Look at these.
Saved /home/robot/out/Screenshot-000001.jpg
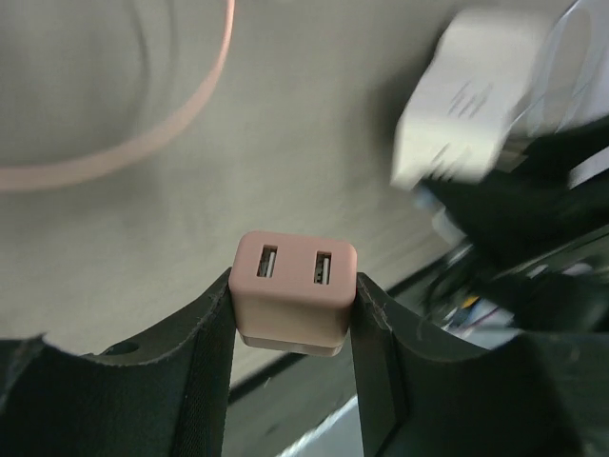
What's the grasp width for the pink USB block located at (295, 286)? about 40 millimetres
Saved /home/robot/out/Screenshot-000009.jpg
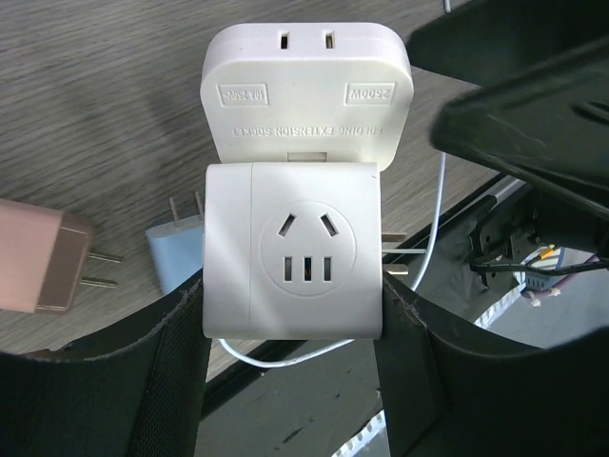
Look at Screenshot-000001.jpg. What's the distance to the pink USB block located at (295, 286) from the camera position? about 121 millimetres
